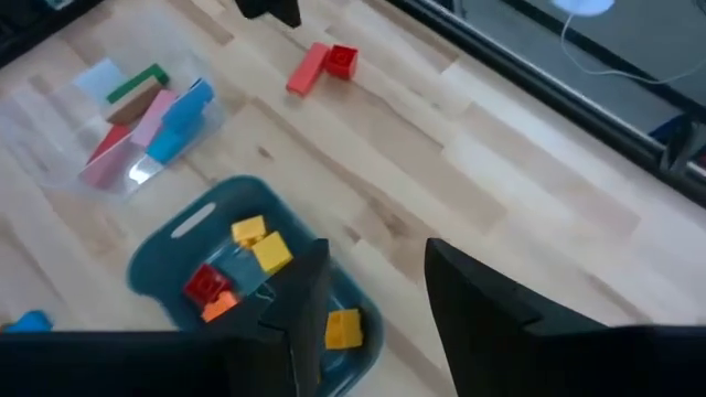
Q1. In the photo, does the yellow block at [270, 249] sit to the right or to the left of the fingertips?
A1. left

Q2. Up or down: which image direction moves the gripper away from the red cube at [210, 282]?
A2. up

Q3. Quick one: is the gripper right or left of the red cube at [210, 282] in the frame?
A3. right

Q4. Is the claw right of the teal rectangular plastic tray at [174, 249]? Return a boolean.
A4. True

